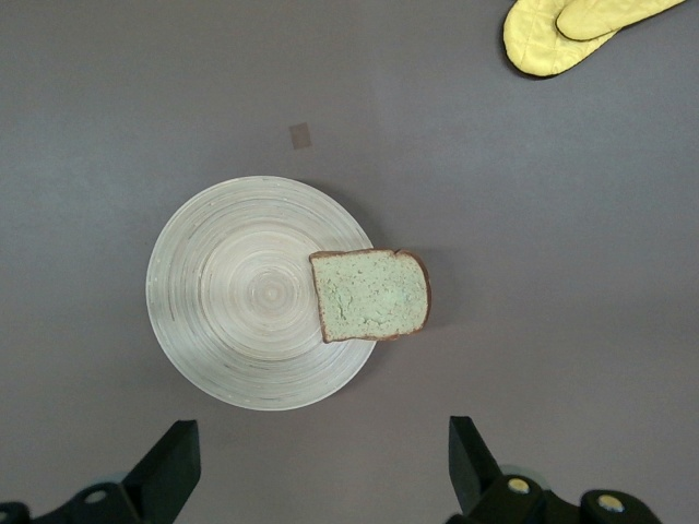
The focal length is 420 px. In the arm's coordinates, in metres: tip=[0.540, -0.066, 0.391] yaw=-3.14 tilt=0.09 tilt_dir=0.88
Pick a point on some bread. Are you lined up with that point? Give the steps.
Bread: at (371, 295)
Where the gripper would land: (361, 273)
Error right in the picture ≈ 0.012 m
Error up in the picture ≈ -0.026 m
Picture right, in the arm's axes = (cos(yaw), sin(yaw)) = (cos(-3.14), sin(-3.14)) = (-1.000, -0.002)
Picture up, in the arm's axes = (-sin(yaw), cos(yaw)) = (0.002, -1.000)
Move = error right × picture right + error up × picture up = 0.012 × (-1.000, -0.002) + (-0.026) × (0.002, -1.000) = (-0.012, 0.026) m
New position = tip + move = (0.540, -0.066) + (-0.012, 0.026) = (0.528, -0.040) m
Length of the move = √((-0.012)² + 0.026²) = 0.029 m
Lined up (within 0.02 m)? 0.029 ≥ 0.02, so no
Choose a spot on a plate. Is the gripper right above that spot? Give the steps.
Plate: at (235, 295)
Where the gripper would land: (361, 273)
Error right in the picture ≈ -0.170 m
Error up in the picture ≈ -0.036 m
Picture right, in the arm's axes = (cos(yaw), sin(yaw)) = (cos(-3.14), sin(-3.14)) = (-1.000, -0.002)
Picture up, in the arm's axes = (-sin(yaw), cos(yaw)) = (0.002, -1.000)
Move = error right × picture right + error up × picture up = -0.170 × (-1.000, -0.002) + (-0.036) × (0.002, -1.000) = (0.170, 0.036) m
New position = tip + move = (0.540, -0.066) + (0.170, 0.036) = (0.710, -0.030) m
Length of the move = √(0.170² + 0.036²) = 0.174 m
Lined up (within 0.02 m)? 0.174 ≥ 0.02, so no
